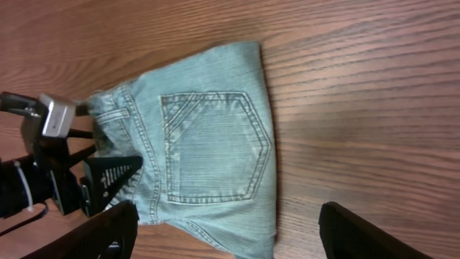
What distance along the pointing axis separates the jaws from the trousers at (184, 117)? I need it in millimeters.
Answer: 190
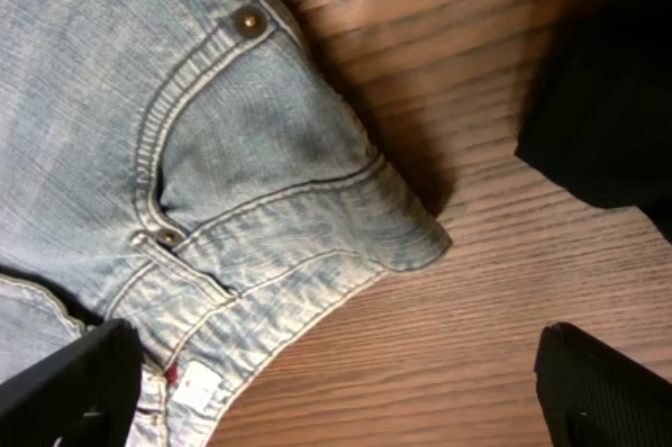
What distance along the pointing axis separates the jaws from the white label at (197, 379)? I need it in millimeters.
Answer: 113
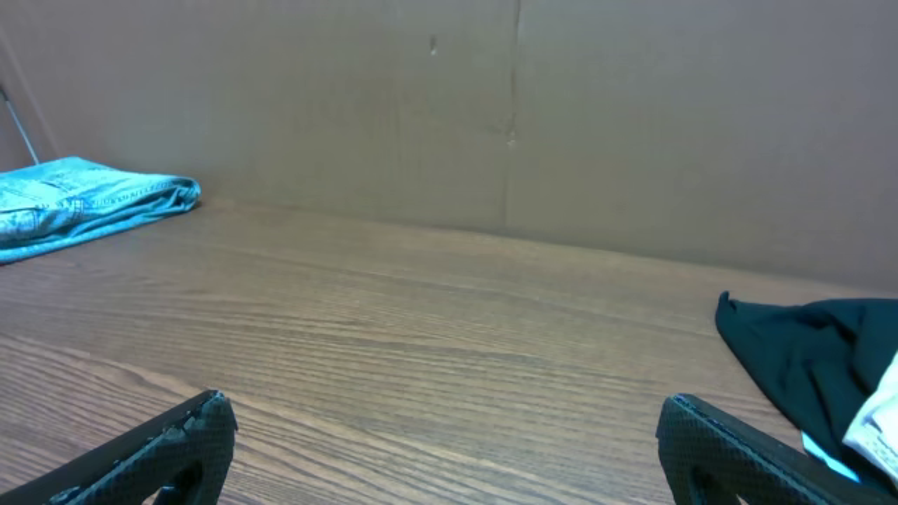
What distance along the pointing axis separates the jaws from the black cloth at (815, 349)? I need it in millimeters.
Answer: 253
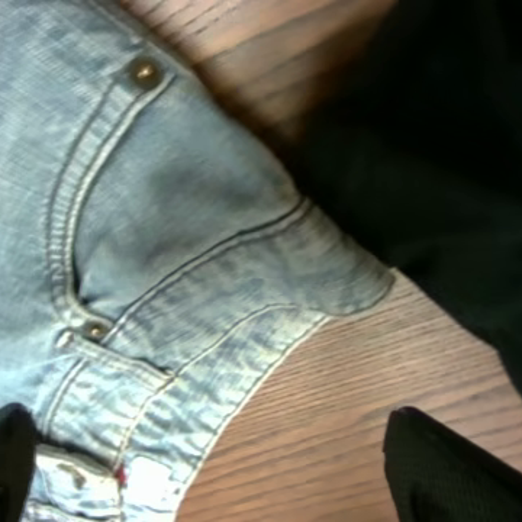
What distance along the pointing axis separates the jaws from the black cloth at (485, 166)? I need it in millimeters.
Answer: 50
